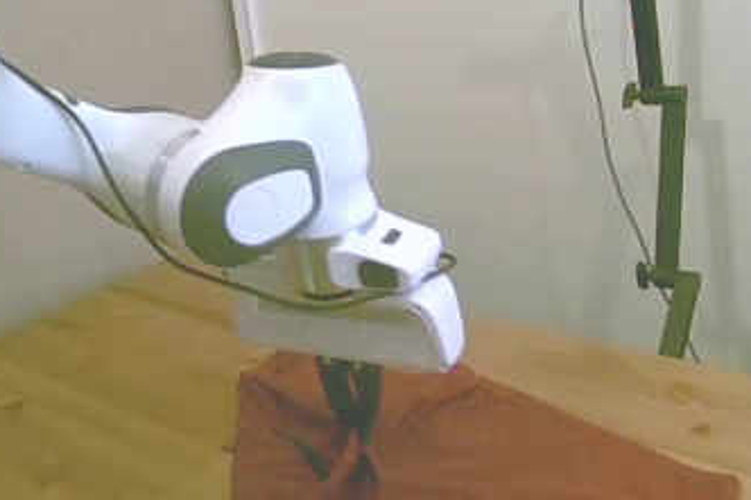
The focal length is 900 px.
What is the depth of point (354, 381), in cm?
74.9
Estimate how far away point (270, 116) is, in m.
0.624
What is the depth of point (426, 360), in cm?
69.5
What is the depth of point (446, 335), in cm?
67.4
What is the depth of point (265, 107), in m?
0.626
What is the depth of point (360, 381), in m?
0.745
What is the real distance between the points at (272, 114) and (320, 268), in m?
0.129
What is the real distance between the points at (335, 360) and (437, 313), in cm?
12.3
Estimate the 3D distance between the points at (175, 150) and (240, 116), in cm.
5.1
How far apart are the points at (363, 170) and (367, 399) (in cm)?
20.6
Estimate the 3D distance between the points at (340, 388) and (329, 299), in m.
0.102
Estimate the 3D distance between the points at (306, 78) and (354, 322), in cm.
20.7
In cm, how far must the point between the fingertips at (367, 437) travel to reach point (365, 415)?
3.6
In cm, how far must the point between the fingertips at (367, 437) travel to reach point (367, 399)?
5.3
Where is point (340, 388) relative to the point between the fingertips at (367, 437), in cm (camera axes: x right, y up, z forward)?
-2.4, 4.9, -2.3
